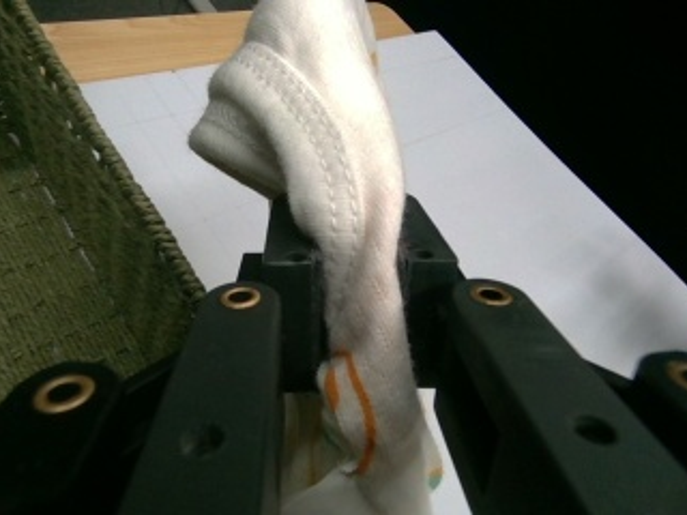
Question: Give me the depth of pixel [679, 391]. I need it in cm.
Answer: 6.1 centimeters.

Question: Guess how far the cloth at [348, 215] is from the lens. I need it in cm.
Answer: 9.2 centimeters.

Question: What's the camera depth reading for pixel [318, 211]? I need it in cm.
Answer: 9.2 centimeters.

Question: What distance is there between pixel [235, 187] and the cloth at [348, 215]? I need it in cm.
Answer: 28.2 centimeters.

